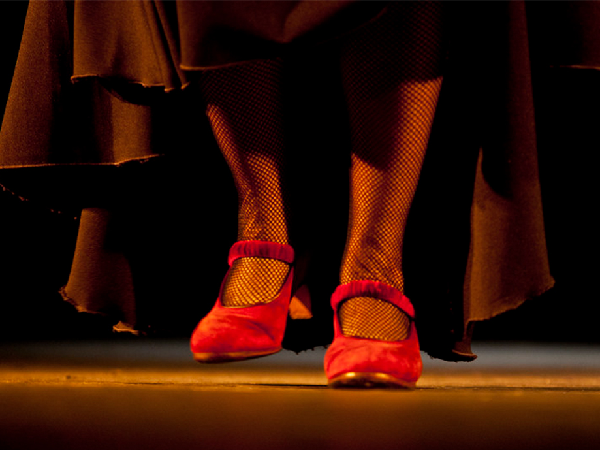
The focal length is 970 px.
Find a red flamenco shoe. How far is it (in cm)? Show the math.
Pixel: (245, 321)
Edges: (218, 361), (286, 245)
Span in pixels = √((286 − 218)² + (361 − 245)²) = 134 px
Physical span ≈ 13.7 cm
Depth = focal length × physical span / span in pixels = 970 × 13.7 / 134 = 99.2 cm
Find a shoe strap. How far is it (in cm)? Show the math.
Pixel: (372, 294)
Edges: (334, 290), (410, 302)
Span in pixels = √((410 − 334)² + (302 − 290)²) = 77 px
Physical span ≈ 8.0 cm
Depth = focal length × physical span / span in pixels = 970 × 8.0 / 77 = 100.8 cm
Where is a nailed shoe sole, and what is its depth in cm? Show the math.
Pixel: (230, 356)
Edges: (194, 358), (280, 350)
Span in pixels = √((280 − 194)² + (358 − 350)²) = 86 px
Physical span ≈ 8.6 cm
Depth = focal length × physical span / span in pixels = 970 × 8.6 / 86 = 97.0 cm
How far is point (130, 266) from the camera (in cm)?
123.4
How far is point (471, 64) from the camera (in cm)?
108.2
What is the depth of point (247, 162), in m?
1.054
